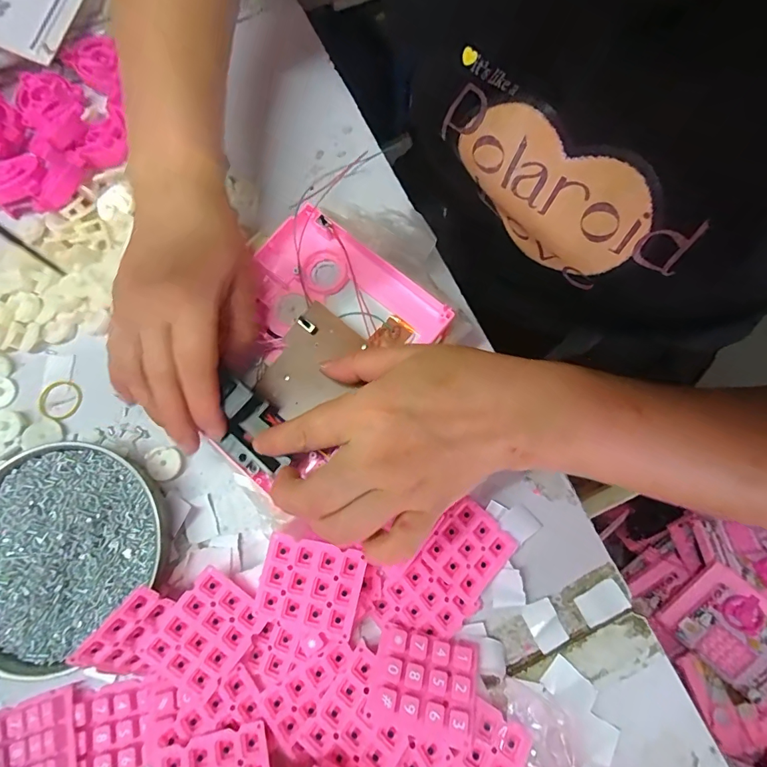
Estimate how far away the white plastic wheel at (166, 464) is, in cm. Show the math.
Edges: (143, 463), (183, 463)
Real size ~ 2.8 cm
Apparent size = 183 - 143 = 40 px
Focal length ~ 430 px
Distance = focal length * real size / apparent size = 430 * 2.8 / 40 = 30.1 cm
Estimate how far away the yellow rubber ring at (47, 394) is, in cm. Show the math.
Edges: (37, 401), (82, 401)
Real size ~ 3.3 cm
Apparent size = 82 - 37 = 45 px
Distance = focal length * real size / apparent size = 430 * 3.3 / 45 = 31.5 cm
